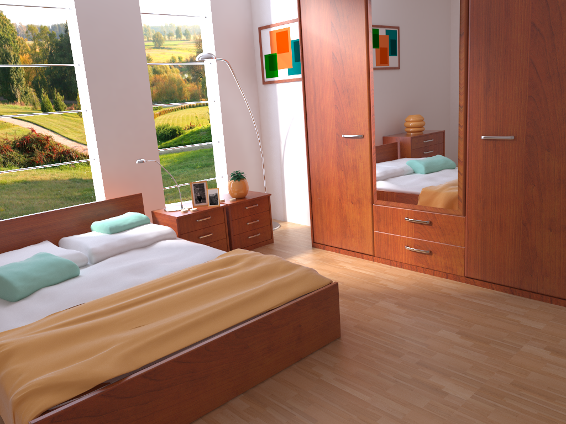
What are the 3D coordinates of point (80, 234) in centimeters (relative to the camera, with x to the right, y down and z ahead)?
(-138, 16, 334)

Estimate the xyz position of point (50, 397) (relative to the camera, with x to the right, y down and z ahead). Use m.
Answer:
(-0.76, 0.61, 1.60)

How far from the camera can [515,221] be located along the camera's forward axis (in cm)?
273

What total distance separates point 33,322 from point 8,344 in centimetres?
25

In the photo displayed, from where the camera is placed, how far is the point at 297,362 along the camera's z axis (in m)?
2.28

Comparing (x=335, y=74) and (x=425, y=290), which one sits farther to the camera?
(x=335, y=74)

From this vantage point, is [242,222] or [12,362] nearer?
[12,362]

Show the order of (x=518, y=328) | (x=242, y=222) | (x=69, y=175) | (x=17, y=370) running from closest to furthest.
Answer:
1. (x=17, y=370)
2. (x=518, y=328)
3. (x=242, y=222)
4. (x=69, y=175)

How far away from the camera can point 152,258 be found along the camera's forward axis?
301 centimetres

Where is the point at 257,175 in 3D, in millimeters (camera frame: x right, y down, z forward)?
(-256, -366, 4882)

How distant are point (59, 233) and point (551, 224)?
3078mm

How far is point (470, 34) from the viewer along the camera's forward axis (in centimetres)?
270

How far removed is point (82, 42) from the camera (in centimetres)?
359

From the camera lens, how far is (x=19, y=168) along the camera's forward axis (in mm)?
5301

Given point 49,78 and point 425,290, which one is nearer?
point 425,290

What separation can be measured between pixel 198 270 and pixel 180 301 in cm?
37

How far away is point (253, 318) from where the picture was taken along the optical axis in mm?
2126

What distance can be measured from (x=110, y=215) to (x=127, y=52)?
4.23 ft

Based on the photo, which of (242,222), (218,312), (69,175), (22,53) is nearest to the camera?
(218,312)

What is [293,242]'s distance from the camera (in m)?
4.16

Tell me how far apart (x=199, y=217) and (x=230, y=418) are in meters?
1.93

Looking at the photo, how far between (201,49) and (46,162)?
7.50 feet

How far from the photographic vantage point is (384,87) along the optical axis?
3.17 meters
